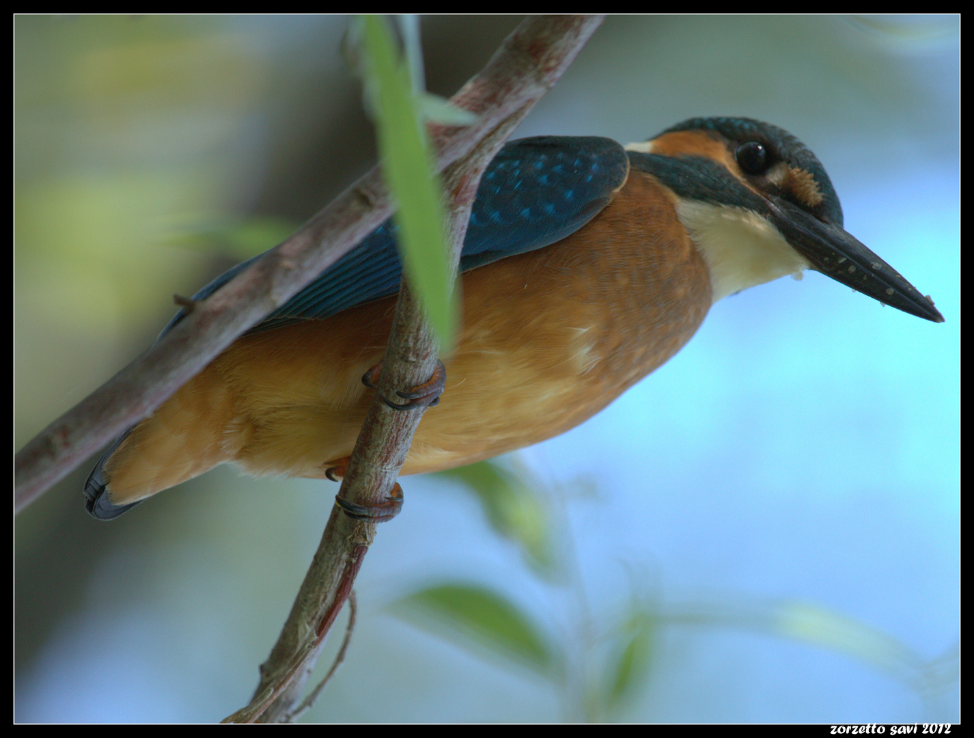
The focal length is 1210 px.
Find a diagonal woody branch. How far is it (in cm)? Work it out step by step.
Pixel: (400, 374)
Edge pixels: (269, 719), (546, 22)
Size in the image = sqrt((546 - 269)**2 + (719 - 22)**2) = 750 px
Physical size ~ 11.7 cm
Distance = focal length * physical size / size in the image = 1210 * 11.7 / 750 = 18.9 cm
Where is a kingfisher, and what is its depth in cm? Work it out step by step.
Pixel: (529, 305)
Edge pixels: (85, 486), (827, 182)
Size in the image = sqrt((827 - 85)**2 + (486 - 182)**2) = 802 px
Physical size ~ 14.6 cm
Distance = focal length * physical size / size in the image = 1210 * 14.6 / 802 = 22.0 cm
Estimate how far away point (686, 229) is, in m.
0.24
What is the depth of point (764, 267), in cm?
24.2
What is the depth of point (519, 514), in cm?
23.8
